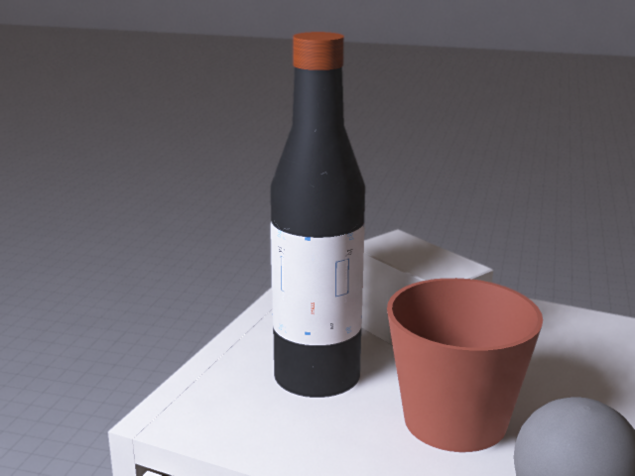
<question>i need the depth for the cup at (460,379)
Roughly is fine. Reply in plain English.</question>
<answer>The cup at (460,379) has a depth from the camera of 47 centimeters.</answer>
<question>Say the depth of the bottle at (317,231). Roughly is fine. Reply in plain English.</question>
<answer>The bottle at (317,231) is at a depth of 51 centimeters.</answer>
<question>What's the distance between the bottle at (317,231) and the cup at (460,379)? Roughly is fine. Reply in plain English.</question>
<answer>The 3D distance between the bottle at (317,231) and the cup at (460,379) comes to 12 centimeters.</answer>
<question>How far away from the viewer does the surface at (385,219) sit? Roughly is fine. Reply in plain English.</question>
<answer>The surface at (385,219) sits 165 centimeters from the camera.</answer>
